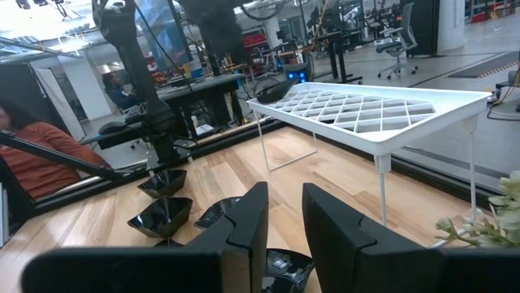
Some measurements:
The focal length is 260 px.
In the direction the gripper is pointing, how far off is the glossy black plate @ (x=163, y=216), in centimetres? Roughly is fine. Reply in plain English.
Approximately 29 cm.
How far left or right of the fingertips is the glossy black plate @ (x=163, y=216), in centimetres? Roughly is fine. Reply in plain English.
For the glossy black plate @ (x=163, y=216): 18 cm left.
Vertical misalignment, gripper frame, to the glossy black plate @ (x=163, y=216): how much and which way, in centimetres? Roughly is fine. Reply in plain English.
Offset is 21 cm down.
